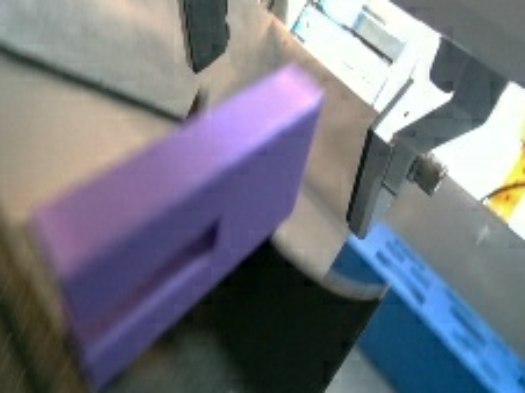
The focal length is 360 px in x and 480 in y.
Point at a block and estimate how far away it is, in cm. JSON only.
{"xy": [133, 247], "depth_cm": 9.6}
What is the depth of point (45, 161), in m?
0.205
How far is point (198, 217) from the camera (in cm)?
11.3
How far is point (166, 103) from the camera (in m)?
0.393
